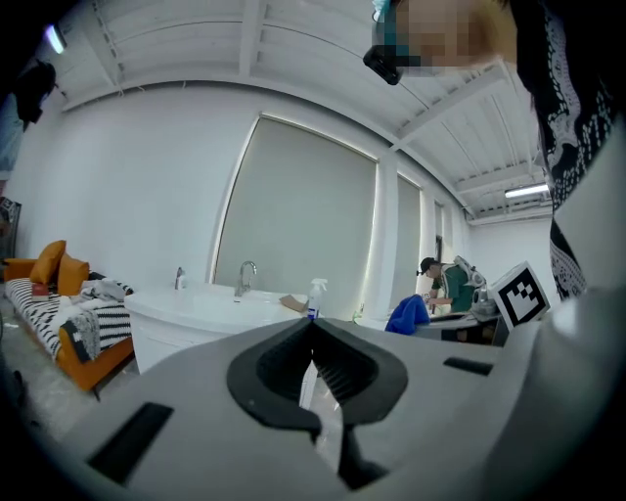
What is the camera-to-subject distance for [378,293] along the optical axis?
1527mm

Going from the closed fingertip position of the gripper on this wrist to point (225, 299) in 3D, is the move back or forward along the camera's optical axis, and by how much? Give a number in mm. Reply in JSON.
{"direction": "forward", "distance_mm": 729}

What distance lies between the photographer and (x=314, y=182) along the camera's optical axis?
1425 millimetres

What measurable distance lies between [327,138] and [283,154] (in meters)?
0.639

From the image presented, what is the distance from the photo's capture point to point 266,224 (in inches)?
49.01

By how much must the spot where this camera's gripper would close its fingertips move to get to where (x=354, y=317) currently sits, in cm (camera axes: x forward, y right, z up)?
(135.0, 43.4, -68.3)

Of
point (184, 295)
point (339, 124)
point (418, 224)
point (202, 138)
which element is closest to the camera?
point (184, 295)

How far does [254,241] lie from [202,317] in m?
0.782

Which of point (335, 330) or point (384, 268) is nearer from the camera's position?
point (335, 330)

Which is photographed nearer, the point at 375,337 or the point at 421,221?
the point at 375,337

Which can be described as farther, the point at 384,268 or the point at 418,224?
the point at 418,224

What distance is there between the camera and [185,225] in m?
0.880

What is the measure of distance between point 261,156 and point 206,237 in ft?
2.942

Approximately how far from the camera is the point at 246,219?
1.185m

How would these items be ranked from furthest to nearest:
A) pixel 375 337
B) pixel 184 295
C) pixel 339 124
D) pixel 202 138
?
pixel 339 124
pixel 202 138
pixel 184 295
pixel 375 337

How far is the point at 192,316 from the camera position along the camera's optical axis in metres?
0.484

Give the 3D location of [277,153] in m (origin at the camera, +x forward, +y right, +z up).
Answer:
(1.287, -0.352, 0.942)

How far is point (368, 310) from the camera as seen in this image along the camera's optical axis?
1.573m

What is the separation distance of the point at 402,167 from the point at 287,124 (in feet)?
5.677

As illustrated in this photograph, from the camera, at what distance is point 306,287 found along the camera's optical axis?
1370 millimetres

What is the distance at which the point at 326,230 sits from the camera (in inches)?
57.64

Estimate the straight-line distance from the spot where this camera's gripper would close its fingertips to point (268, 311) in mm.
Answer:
823

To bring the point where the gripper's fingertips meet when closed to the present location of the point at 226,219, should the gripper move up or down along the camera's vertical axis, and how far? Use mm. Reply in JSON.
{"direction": "up", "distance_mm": 296}

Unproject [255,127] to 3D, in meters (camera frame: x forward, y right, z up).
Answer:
(1.212, -0.589, 1.245)

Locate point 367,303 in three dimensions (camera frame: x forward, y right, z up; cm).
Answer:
(160.6, 63.1, -64.5)

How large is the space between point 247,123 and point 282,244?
122.4cm

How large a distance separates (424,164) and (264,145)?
7.652 feet
